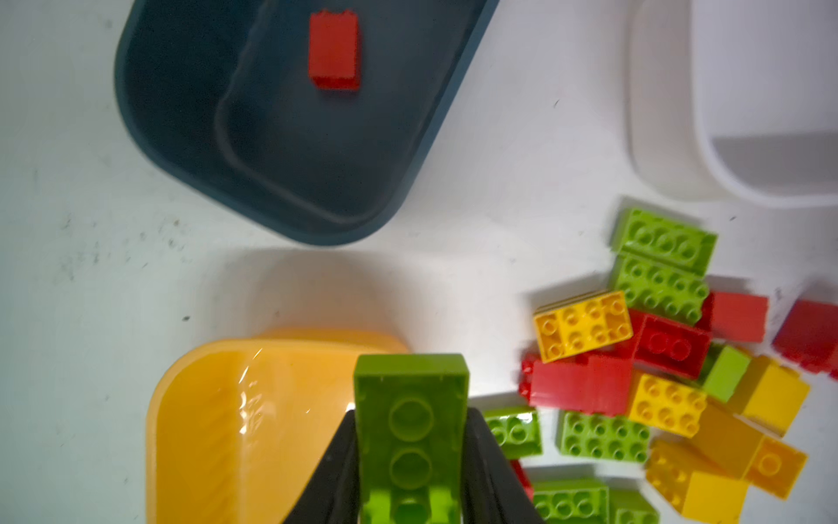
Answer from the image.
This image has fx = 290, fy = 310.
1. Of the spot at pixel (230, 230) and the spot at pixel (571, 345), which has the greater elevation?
the spot at pixel (571, 345)
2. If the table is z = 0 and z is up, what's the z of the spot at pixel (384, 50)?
0 cm
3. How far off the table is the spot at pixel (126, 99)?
7 cm
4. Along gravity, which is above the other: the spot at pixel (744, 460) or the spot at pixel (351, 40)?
the spot at pixel (744, 460)
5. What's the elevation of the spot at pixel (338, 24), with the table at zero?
2 cm
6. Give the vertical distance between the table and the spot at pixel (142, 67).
6 cm
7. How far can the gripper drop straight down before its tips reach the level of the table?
13 cm
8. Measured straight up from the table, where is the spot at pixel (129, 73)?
6 cm
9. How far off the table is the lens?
22 cm
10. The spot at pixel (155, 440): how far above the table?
6 cm
